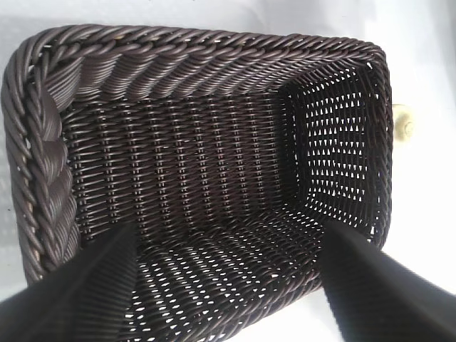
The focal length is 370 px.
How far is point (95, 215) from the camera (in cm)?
26.2
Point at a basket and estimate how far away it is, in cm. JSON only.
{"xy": [43, 149], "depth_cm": 16.1}
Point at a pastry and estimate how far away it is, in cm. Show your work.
Position in the image: (403, 122)
Edges: (403, 105), (403, 141)
Size in pixels = 141 - 105 = 36 px
Physical size ≈ 4.6 cm
Depth = focal length * physical size / size in pixels = 370 * 4.6 / 36 = 47.3 cm
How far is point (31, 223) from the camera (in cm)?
16.0
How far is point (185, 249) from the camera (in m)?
0.288
